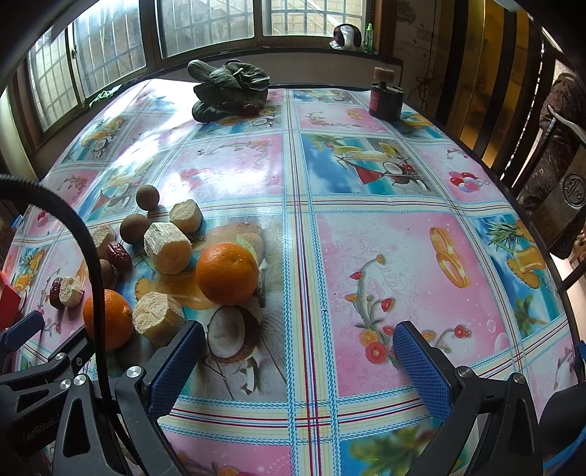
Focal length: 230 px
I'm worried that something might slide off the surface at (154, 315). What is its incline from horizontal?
12 deg.

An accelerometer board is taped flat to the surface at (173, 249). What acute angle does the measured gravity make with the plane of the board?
22 deg.

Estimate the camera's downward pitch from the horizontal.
50 deg.

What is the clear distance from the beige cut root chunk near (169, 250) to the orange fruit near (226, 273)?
2.1 centimetres.

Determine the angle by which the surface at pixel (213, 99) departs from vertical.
18 deg.

